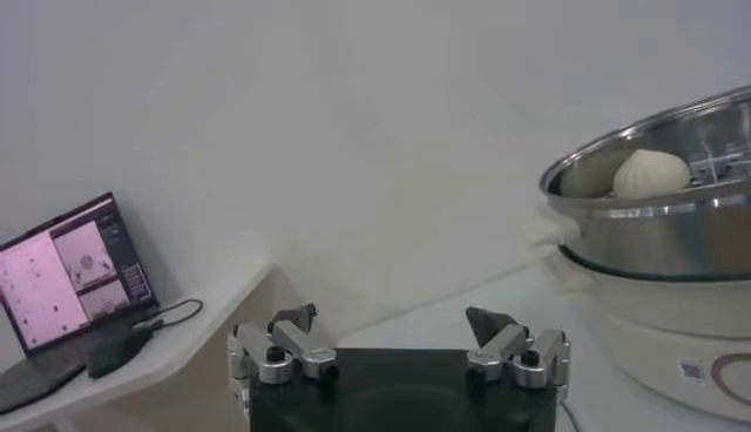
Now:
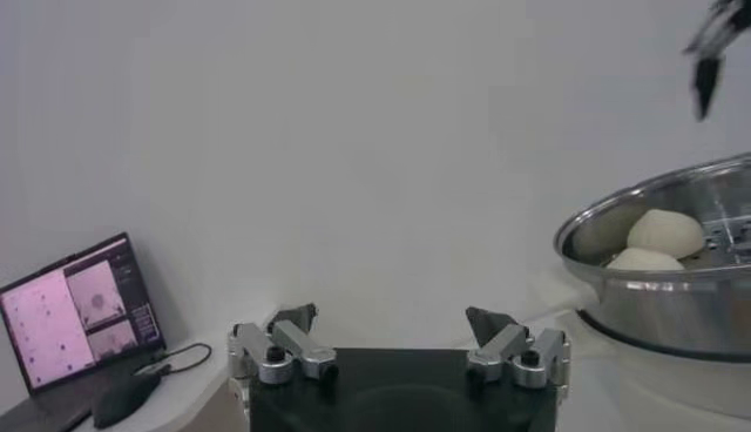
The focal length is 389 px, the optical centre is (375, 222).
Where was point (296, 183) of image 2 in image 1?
[282, 138]
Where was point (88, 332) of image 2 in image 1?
[80, 293]
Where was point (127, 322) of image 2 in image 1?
[118, 281]
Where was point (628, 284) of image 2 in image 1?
[611, 214]
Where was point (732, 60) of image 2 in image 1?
out of view
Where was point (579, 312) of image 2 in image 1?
[561, 248]
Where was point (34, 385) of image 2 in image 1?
[30, 346]
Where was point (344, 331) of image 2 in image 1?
[335, 286]
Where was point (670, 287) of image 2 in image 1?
[651, 212]
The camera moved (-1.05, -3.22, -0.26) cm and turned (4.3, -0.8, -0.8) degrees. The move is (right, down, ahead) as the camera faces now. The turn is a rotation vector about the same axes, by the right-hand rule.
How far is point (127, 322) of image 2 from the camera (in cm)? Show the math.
Match in image 1: (118, 281)
Lens distortion: small
With the camera's turn undone = (118, 281) rotated by (-4.3, 0.8, 0.8) degrees = (121, 307)
Disparity in y = 307 − 322 = -15 px
Pixels from centre = 307 − 222 = 85 px
Depth = (focal length × move down − pixels from centre × move ahead) / disparity = (389 × (-3.22) − 85 × (-0.26)) / (-15) = (-1252.58 − (-22.1)) / (-15) = -1230.48 / (-15) = 82.0 cm
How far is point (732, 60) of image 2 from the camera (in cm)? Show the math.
Match in image 1: out of view, so can't triangulate
Estimated depth ≈ 61.3 cm
